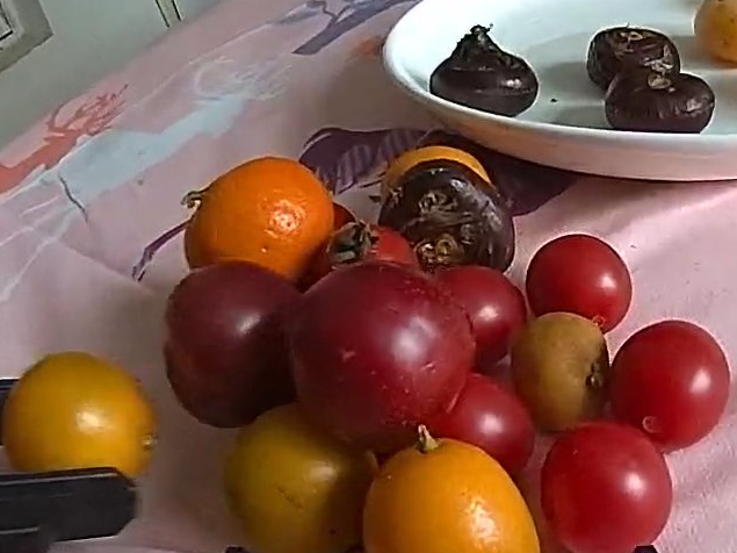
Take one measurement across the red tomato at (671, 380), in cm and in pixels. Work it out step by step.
True span ≈ 2.8 cm
Edges: (620, 349), (723, 412)
Span in pixels = √((723 - 620)² + (412 - 349)²) = 121 px
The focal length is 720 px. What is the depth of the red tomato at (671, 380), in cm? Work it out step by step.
Distance from the camera = focal length · true span / span in pixels = 720 · 2.8 / 121 = 16.7 cm
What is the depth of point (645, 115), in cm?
24.0
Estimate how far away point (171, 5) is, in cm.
137.6
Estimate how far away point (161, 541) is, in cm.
17.9
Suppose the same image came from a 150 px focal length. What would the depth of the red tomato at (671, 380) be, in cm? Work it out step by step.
Distance from the camera = focal length · true span / span in pixels = 150 · 2.8 / 121 = 3.5 cm
